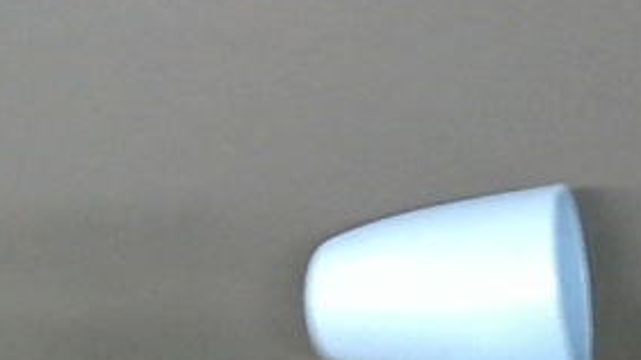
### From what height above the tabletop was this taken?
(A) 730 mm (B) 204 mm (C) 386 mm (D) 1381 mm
(C) 386 mm

